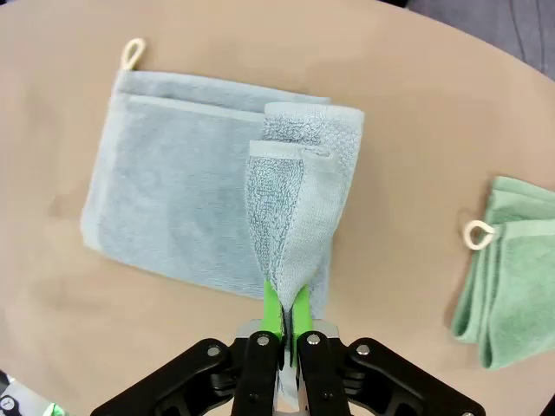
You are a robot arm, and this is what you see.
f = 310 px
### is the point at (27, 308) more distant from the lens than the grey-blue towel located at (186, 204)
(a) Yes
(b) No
(a) Yes

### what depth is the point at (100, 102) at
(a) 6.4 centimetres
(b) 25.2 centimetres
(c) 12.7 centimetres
(b) 25.2 centimetres

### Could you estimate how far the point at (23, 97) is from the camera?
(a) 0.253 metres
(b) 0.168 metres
(a) 0.253 metres

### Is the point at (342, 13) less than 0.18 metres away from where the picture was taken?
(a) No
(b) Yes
(a) No

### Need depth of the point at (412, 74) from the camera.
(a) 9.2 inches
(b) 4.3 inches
(a) 9.2 inches

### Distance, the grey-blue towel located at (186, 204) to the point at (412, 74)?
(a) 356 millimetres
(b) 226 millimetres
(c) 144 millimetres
(b) 226 millimetres

